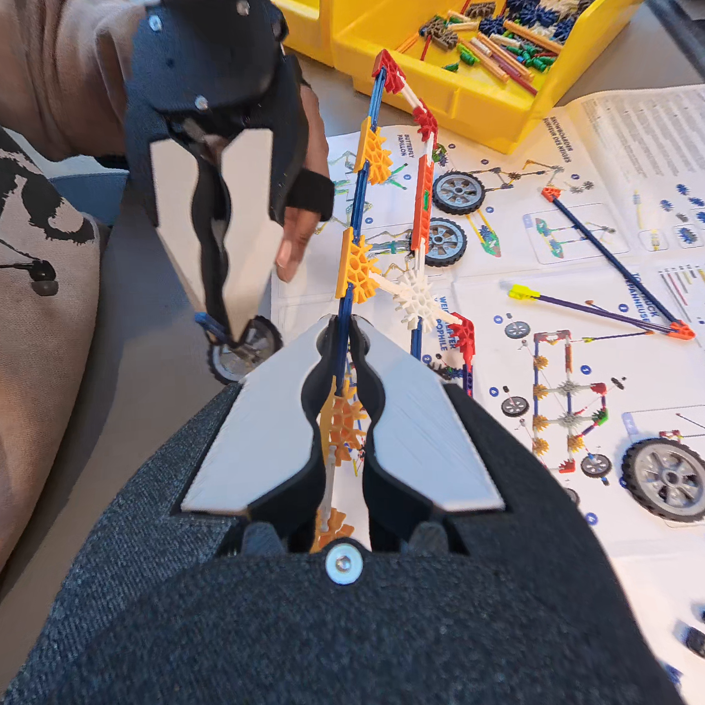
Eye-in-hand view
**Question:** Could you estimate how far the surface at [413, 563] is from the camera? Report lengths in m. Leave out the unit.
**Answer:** 0.052

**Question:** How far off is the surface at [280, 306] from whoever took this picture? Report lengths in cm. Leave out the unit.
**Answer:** 26.0

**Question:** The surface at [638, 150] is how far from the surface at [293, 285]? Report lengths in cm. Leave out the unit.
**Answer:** 32.5

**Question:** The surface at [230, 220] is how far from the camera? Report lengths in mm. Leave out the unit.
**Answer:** 158

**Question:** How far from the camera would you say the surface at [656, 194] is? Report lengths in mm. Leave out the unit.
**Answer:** 275

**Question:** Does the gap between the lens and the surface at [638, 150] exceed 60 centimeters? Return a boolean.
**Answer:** False

